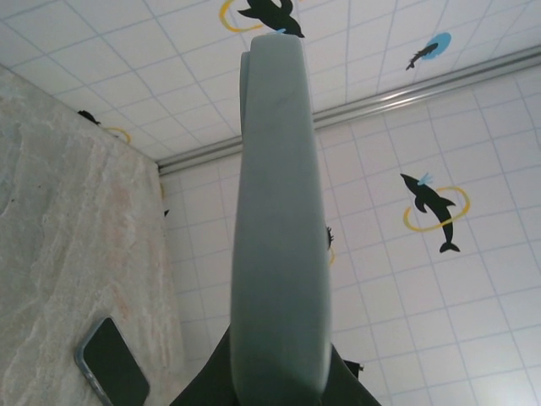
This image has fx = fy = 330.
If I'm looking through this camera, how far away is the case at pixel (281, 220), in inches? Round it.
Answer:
2 in, roughly.
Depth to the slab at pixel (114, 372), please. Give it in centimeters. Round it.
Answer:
Somewhere near 44 cm.
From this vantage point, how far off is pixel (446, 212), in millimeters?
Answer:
Somewhere near 677 mm.
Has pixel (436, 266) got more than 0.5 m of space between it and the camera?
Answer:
yes
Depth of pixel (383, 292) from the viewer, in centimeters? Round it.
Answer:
Depth: 67 cm.
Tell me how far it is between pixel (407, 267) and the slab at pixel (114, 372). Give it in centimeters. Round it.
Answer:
It's about 55 cm.
